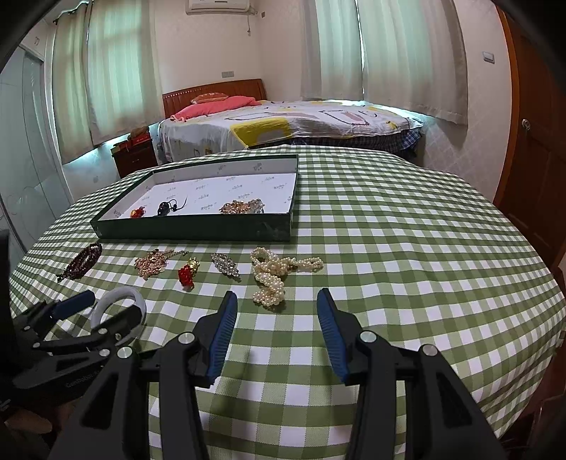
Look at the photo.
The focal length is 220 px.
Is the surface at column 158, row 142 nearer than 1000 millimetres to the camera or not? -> No.
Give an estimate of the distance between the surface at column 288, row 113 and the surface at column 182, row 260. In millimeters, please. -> Approx. 894 millimetres.
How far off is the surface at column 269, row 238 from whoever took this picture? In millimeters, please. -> Approx. 233 millimetres.
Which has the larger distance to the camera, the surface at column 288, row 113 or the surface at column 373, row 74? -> The surface at column 373, row 74.
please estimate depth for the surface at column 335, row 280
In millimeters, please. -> Approx. 185 millimetres.
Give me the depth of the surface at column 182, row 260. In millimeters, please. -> Approx. 222 millimetres.
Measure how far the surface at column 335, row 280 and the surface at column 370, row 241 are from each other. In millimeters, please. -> Approx. 73 millimetres.
